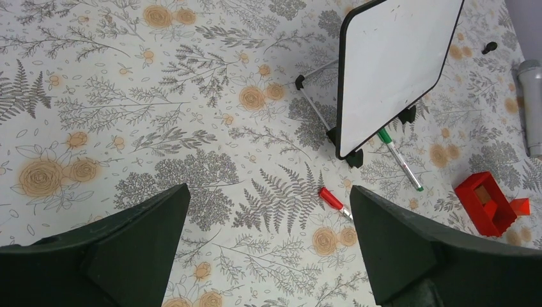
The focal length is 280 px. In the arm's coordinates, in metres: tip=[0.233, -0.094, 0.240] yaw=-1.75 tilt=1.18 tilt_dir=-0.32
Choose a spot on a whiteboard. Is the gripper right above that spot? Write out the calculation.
Whiteboard: at (395, 31)
Spot straight below the gripper: (214, 218)
Error right in the picture ≈ 0.193 m
Error up in the picture ≈ 0.224 m
Picture right, in the arm's axes = (cos(yaw), sin(yaw)) = (cos(-1.75), sin(-1.75)) = (-0.178, -0.984)
Picture up, in the arm's axes = (-sin(yaw), cos(yaw)) = (0.984, -0.178)
Move = error right × picture right + error up × picture up = 0.193 × (-0.178, -0.984) + 0.224 × (0.984, -0.178) = (0.186, -0.230) m
Target = tip + move = (0.233, -0.094) + (0.186, -0.230) = (0.419, -0.324) m
Distance to move = √(0.186² + (-0.230)²) = 0.296 m
Lined up (within 0.02 m)? 0.296 ≥ 0.02, so no
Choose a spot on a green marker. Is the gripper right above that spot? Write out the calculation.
Green marker: at (383, 134)
Spot straight below the gripper: (214, 218)
Error right in the picture ≈ 0.276 m
Error up in the picture ≈ 0.146 m
Picture right, in the arm's axes = (cos(yaw), sin(yaw)) = (cos(-1.75), sin(-1.75)) = (-0.178, -0.984)
Picture up, in the arm's axes = (-sin(yaw), cos(yaw)) = (0.984, -0.178)
Move = error right × picture right + error up × picture up = 0.276 × (-0.178, -0.984) + 0.146 × (0.984, -0.178) = (0.095, -0.298) m
Target = tip + move = (0.233, -0.094) + (0.095, -0.298) = (0.328, -0.392) m
Distance to move = √(0.095² + (-0.298)²) = 0.313 m
Lined up (within 0.02 m)? 0.313 ≥ 0.02, so no
